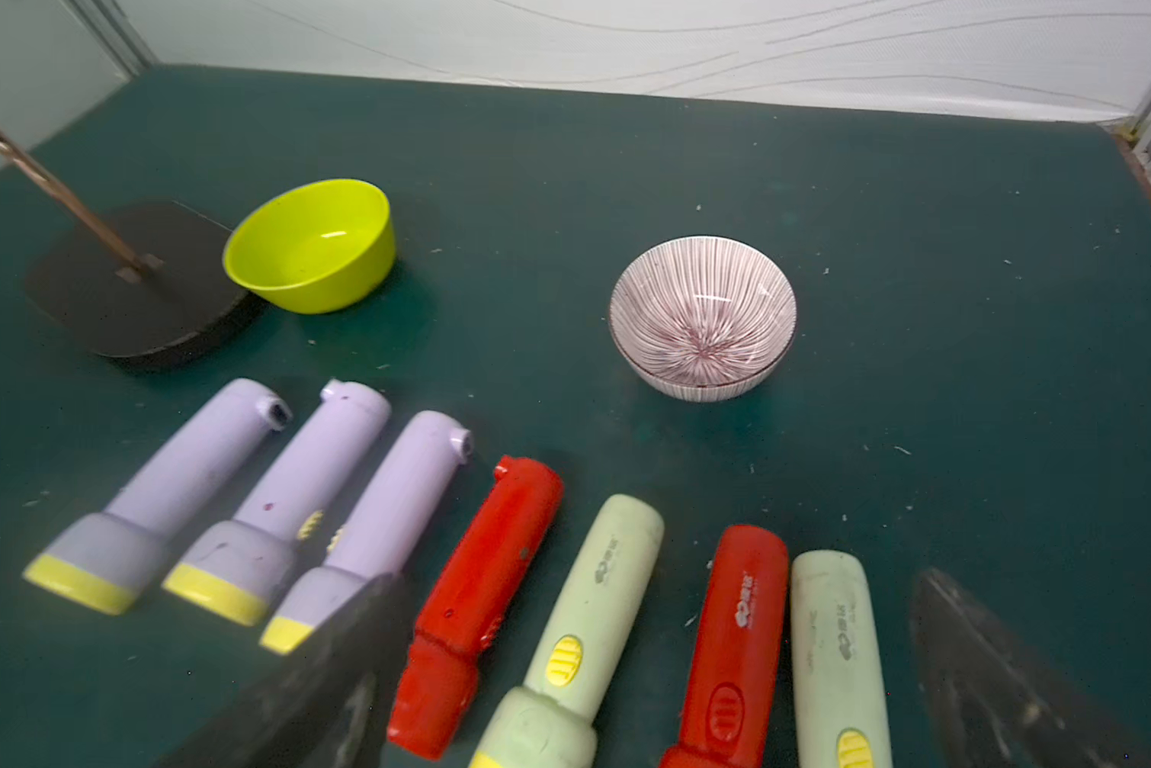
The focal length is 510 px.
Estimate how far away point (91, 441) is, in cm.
33.6
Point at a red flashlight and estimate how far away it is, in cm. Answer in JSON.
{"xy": [460, 621], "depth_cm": 23.5}
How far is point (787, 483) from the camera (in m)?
0.301
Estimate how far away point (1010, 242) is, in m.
0.416
